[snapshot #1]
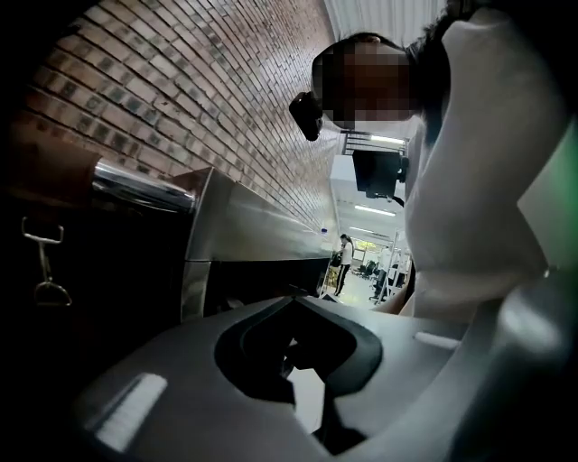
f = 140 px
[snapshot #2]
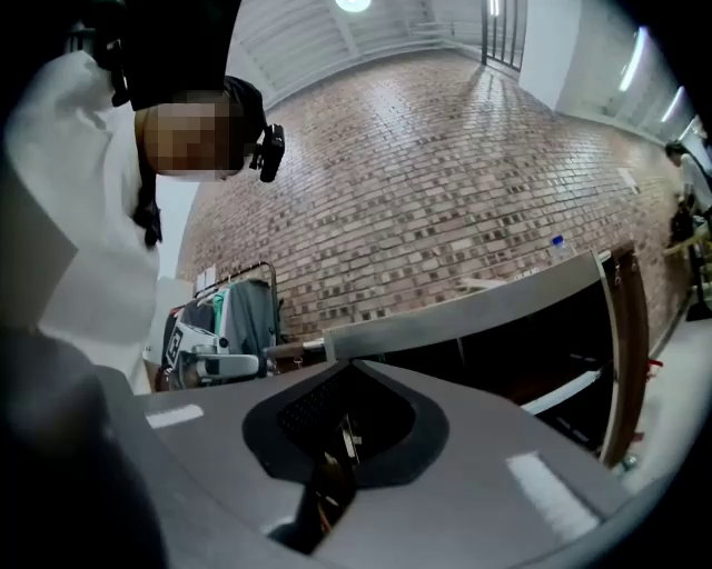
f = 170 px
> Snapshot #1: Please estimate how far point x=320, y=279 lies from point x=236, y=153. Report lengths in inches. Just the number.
30.7
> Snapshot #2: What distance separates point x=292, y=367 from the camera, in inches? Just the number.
17.4
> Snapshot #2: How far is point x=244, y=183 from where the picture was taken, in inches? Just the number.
62.0
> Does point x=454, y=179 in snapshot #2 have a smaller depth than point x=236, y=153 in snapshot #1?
no
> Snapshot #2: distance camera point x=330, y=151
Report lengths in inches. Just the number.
47.1
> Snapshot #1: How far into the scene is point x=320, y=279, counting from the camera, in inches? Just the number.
28.6
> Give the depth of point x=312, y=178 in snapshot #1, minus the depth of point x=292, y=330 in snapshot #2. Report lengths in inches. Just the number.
24.3
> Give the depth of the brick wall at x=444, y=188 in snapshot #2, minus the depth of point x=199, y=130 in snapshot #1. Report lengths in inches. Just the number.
17.8
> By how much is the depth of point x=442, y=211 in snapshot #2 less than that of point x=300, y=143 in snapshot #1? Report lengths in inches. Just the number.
10.6
